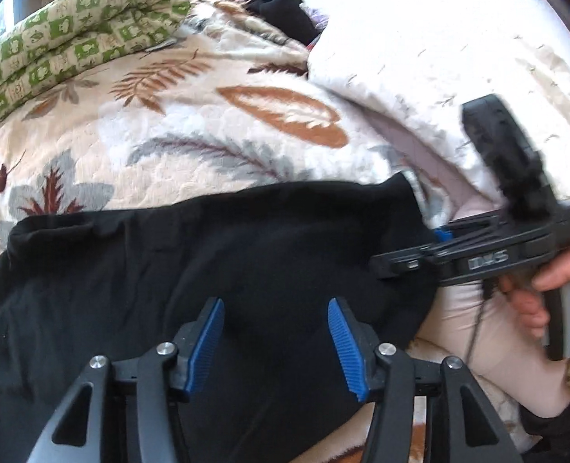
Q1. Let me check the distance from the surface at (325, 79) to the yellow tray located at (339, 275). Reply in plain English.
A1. This photo doesn't show any yellow tray.

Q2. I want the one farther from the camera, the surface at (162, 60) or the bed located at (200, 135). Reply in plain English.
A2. Ranking the surface at (162, 60) and the bed located at (200, 135) by depth, the farther comes out as the surface at (162, 60).

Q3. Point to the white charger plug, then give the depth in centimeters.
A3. No white charger plug in view, so I can't say.

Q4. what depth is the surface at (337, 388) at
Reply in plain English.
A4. The surface at (337, 388) appears at a camera distance of 12.2 centimetres.

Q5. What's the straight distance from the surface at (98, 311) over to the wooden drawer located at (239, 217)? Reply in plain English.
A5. I don't see a wooden drawer.

